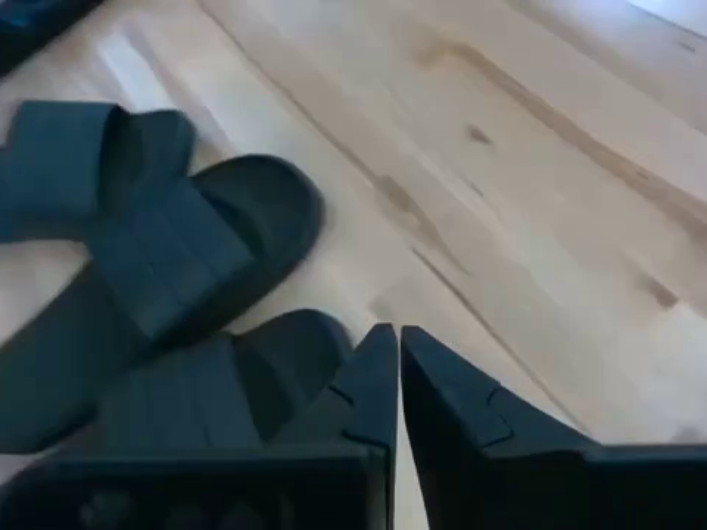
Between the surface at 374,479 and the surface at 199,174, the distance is 32 cm.
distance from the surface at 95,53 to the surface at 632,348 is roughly 49 cm
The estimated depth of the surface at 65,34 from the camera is 46 cm.
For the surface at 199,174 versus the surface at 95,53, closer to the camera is the surface at 199,174.
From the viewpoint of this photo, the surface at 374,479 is 3 cm away.
